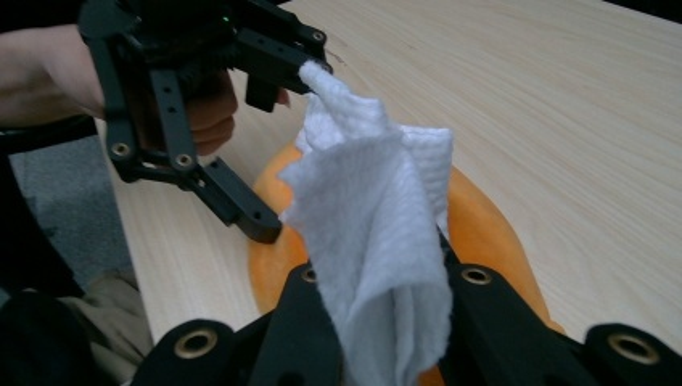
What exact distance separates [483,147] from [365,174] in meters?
0.26

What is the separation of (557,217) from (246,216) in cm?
21.6

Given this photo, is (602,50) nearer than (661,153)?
No

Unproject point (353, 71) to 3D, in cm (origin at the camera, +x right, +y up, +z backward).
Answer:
(1.4, 13.4, -38.6)

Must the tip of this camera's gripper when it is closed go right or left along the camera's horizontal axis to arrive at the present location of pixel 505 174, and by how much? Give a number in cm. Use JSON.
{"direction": "right", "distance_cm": 12.0}

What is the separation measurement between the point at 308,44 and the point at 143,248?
0.19m

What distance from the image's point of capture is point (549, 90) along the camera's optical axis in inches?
13.15

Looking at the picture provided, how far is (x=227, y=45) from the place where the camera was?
170 mm

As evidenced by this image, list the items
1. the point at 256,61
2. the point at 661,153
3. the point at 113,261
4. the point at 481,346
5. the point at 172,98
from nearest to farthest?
1. the point at 481,346
2. the point at 172,98
3. the point at 256,61
4. the point at 661,153
5. the point at 113,261

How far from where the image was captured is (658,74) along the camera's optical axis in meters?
0.34

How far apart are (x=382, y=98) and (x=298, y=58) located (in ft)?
0.62

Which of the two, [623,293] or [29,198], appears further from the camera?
[29,198]

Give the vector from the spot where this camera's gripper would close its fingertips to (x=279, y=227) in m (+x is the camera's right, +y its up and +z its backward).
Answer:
(-0.033, -0.007, -0.025)

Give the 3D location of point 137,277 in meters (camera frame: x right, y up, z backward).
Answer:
(-0.141, -0.059, -0.241)

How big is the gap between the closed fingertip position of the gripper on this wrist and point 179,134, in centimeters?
8.4

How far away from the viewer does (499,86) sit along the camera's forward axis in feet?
1.14

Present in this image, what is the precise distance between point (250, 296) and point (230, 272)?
0.95 inches

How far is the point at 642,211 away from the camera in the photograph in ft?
0.79

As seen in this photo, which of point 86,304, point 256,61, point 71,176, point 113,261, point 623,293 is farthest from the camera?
point 71,176

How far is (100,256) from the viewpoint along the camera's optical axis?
1.06 meters

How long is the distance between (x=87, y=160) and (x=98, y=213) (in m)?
0.31

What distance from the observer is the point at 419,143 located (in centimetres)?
8.3

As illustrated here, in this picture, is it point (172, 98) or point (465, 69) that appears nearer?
point (172, 98)

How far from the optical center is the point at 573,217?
0.24m

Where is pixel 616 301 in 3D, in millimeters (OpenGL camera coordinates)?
(162, -64, -203)

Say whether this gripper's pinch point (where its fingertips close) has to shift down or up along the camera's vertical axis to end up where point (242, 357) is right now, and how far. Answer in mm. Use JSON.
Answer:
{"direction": "down", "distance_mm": 23}

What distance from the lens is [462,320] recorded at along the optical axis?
6.4 centimetres
